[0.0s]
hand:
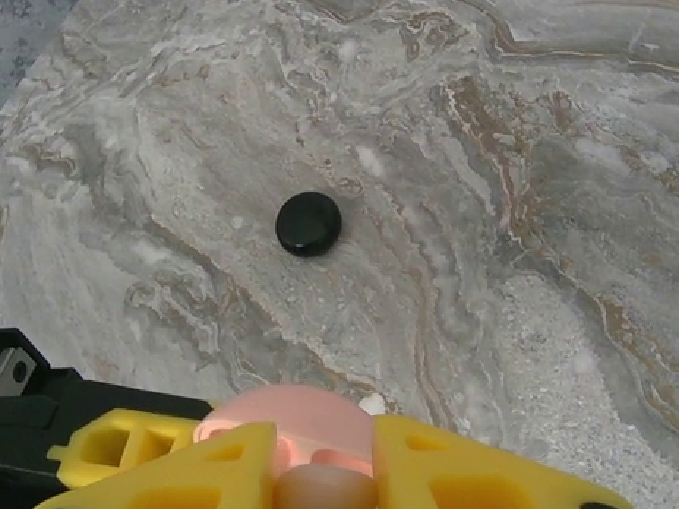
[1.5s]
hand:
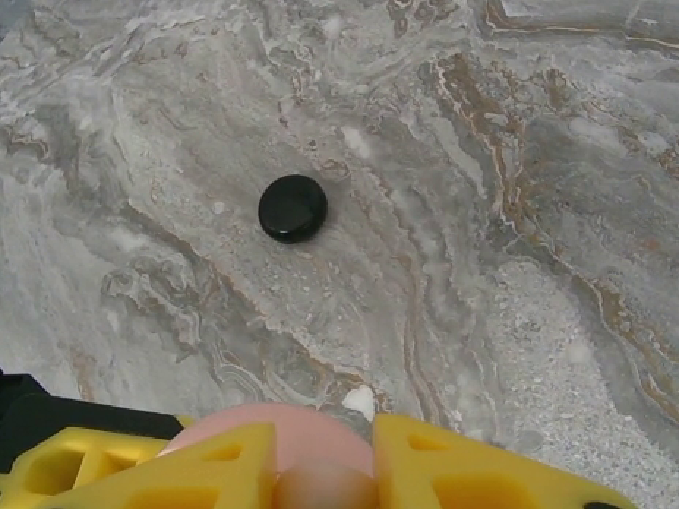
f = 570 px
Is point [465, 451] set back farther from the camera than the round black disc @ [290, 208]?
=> No
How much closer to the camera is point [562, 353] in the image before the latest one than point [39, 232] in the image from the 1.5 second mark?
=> 13.5 cm
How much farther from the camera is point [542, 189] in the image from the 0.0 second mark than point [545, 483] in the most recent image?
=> 30.5 cm
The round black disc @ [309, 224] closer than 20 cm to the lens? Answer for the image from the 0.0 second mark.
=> No
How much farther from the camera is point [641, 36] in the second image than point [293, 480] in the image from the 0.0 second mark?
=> 27.4 cm
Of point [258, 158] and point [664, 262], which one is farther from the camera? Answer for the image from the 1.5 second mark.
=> Point [258, 158]
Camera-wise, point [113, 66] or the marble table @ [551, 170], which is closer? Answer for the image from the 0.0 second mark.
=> The marble table @ [551, 170]
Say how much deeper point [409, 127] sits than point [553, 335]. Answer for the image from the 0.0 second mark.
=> ~8.1 cm
